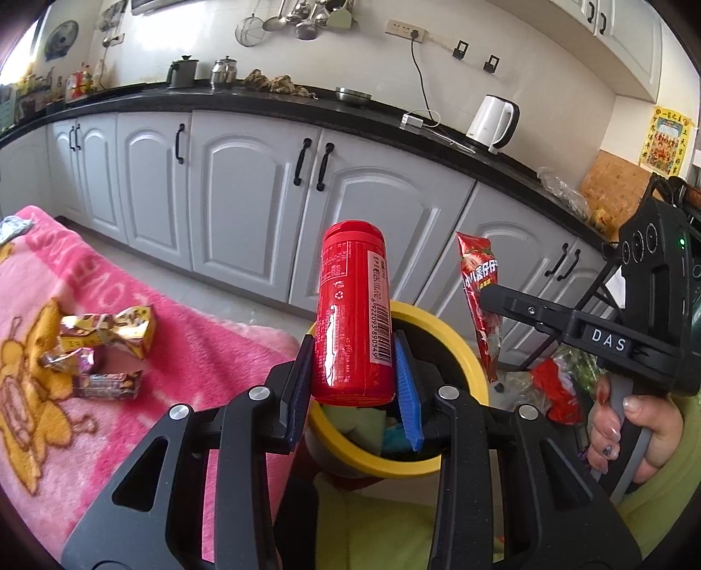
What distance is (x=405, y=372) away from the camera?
0.297 ft

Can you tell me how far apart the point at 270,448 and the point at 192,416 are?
0.026 m

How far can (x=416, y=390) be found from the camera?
0.080 meters

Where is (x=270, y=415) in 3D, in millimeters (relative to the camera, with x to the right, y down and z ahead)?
(-24, 42, 73)

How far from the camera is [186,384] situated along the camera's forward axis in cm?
19.1

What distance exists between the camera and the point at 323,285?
0.413 feet

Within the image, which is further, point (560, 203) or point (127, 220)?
point (127, 220)

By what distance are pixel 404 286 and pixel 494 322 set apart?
633 mm

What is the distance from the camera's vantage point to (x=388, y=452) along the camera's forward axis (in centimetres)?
39.5

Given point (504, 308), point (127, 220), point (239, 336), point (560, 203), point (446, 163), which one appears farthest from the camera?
point (127, 220)

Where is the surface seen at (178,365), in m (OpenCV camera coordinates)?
(-0.156, 0.078, 0.199)

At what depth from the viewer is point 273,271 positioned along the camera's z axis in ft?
2.776

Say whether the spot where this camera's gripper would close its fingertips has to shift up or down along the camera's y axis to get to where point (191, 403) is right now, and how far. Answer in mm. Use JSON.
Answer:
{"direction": "down", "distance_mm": 70}

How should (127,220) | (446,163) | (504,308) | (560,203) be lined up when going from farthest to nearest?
(127,220) > (560,203) > (446,163) > (504,308)

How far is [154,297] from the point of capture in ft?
0.804

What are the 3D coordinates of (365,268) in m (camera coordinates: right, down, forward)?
(0.007, -0.005, 0.124)

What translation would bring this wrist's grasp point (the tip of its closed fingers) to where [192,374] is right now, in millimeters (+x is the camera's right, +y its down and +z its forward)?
(-138, 49, 66)

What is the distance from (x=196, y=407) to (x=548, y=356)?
1103 mm

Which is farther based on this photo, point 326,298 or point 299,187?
point 299,187

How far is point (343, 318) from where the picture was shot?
109mm

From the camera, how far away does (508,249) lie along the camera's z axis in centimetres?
66.9

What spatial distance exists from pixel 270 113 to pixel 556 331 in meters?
0.675

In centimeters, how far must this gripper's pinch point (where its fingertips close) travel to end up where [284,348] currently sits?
15.5

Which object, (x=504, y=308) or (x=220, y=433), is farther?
(x=504, y=308)

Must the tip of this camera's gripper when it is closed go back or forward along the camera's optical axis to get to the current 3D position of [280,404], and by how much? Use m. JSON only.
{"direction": "back", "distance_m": 0.055}

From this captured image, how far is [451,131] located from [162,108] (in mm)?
1038

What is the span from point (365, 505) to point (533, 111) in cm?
142.0
